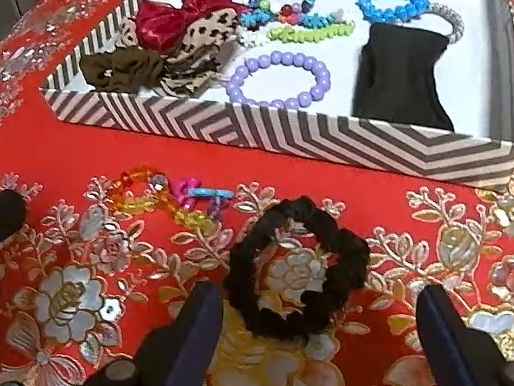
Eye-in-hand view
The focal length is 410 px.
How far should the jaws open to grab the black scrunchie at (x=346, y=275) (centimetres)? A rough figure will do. 6 centimetres
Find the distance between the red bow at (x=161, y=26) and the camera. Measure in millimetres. 294 millimetres
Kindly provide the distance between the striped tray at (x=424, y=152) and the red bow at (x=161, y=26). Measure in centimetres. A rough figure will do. 23 centimetres
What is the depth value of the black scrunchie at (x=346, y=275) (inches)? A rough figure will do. 7 inches
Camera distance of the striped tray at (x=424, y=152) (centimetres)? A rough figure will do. 19 centimetres
